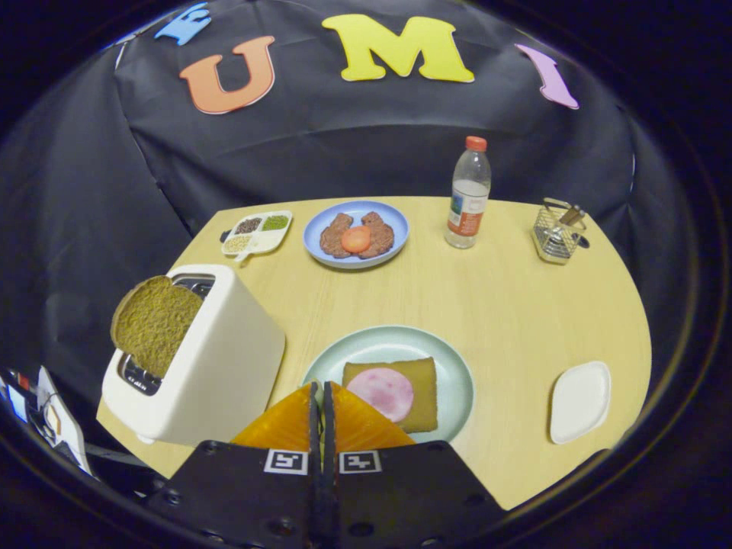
Query: How far does the spot at column 455, row 204 lie from the point of view of this shot? Use a full sentence.
Result: Along the camera's viewing axis, the spot at column 455, row 204 is 387 millimeters out.
Query: How far does the spot at column 351, row 245 lie from the point of view of this shot? Use a full sentence.
Result: Along the camera's viewing axis, the spot at column 351, row 245 is 438 millimeters out.
Query: How far does the spot at column 352, row 119 lie from the point of view of this shot? Use a full sentence.
Result: Along the camera's viewing axis, the spot at column 352, row 119 is 529 millimeters out.
Query: How far does the spot at column 496, row 326 lie from the point of view of this shot? Use a full sentence.
Result: Along the camera's viewing axis, the spot at column 496, row 326 is 320 millimeters out.
Query: How far does the spot at column 267, row 110 lie from the point of view of this shot? Use a full sentence.
Result: Along the camera's viewing axis, the spot at column 267, row 110 is 488 millimeters out.
Query: How far does the spot at column 457, row 178 lie from the point of view of this shot? Use a full sentence.
Result: Along the camera's viewing axis, the spot at column 457, row 178 is 354 millimeters out.
